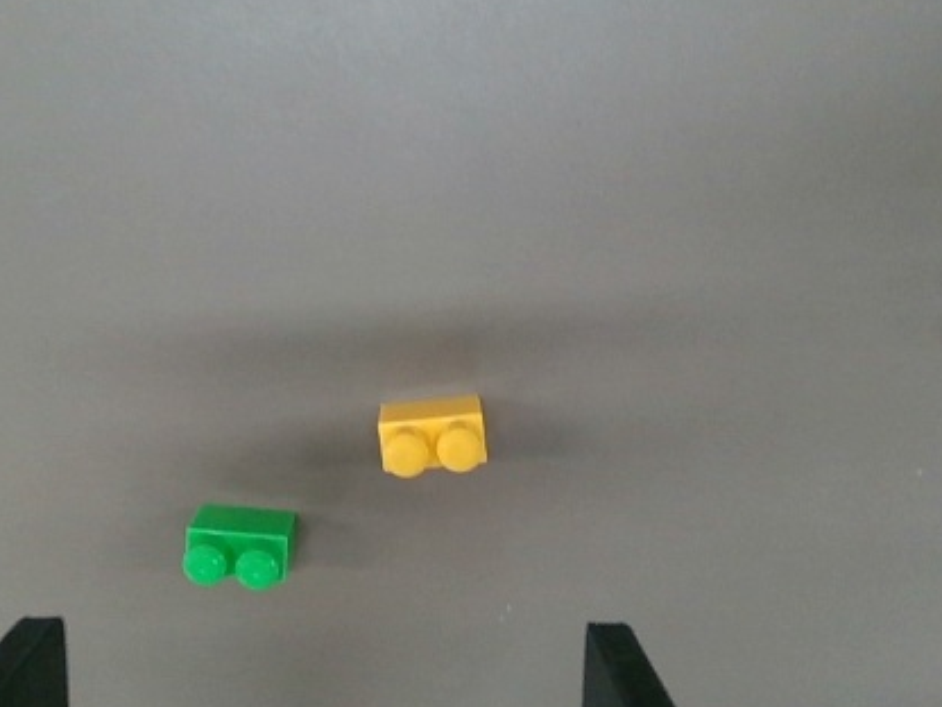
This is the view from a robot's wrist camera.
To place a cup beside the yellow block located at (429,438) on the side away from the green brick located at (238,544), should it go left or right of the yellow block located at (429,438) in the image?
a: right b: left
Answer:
a
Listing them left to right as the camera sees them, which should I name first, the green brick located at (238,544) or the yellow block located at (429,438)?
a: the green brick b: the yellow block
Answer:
a
